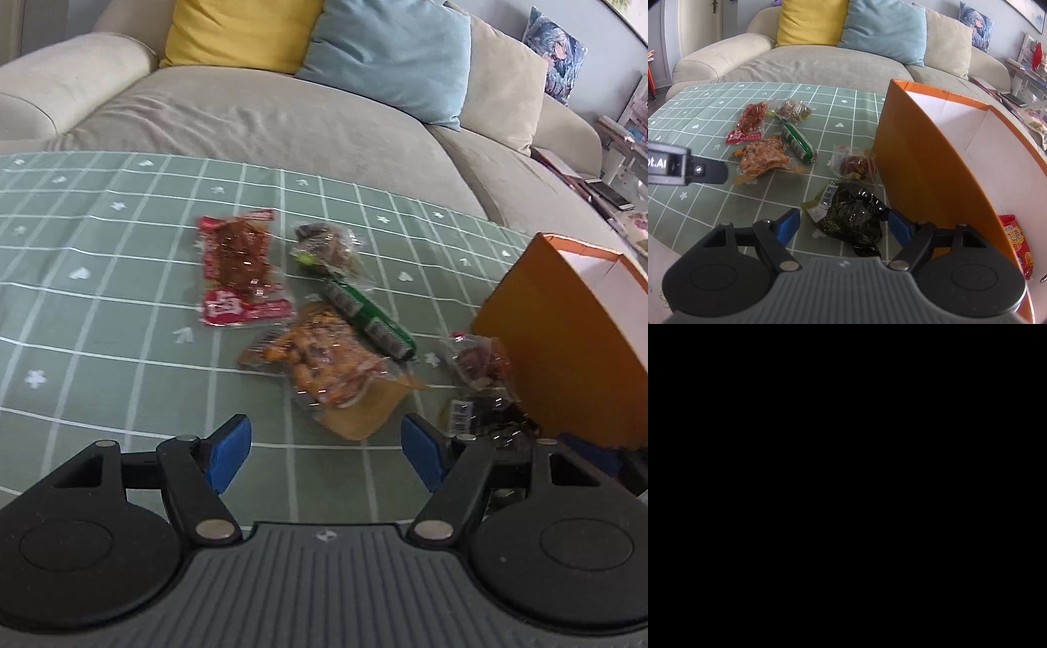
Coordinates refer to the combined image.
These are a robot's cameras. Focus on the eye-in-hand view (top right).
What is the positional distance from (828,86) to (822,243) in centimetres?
38.8

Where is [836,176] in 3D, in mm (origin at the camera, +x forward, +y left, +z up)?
(238, 12, -12)

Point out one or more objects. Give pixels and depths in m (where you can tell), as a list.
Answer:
- small red-brown packet (854, 165): 0.218 m
- black packet (849, 217): 0.173 m
- orange box (922, 159): 0.151 m
- beige sofa (807, 60): 0.577 m
- red bag (1019, 247)

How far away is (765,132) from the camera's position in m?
0.282

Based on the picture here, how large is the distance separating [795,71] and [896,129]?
1.506ft

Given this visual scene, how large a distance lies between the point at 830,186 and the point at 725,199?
131 millimetres

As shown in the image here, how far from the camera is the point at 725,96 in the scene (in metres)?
0.366

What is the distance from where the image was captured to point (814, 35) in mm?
802

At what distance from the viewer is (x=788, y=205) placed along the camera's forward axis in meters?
0.199

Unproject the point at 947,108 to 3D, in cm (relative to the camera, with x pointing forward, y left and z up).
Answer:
(24.1, -15.4, 9.1)

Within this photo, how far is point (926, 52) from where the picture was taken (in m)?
0.799

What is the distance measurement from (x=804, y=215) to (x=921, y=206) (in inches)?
4.71

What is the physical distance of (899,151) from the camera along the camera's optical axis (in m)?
0.194

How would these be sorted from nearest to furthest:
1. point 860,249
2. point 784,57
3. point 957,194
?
point 957,194
point 860,249
point 784,57

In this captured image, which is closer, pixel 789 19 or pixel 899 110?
pixel 899 110

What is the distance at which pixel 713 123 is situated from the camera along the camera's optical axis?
28.6 centimetres

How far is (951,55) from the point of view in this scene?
0.795 meters

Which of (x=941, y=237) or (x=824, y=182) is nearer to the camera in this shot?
(x=941, y=237)
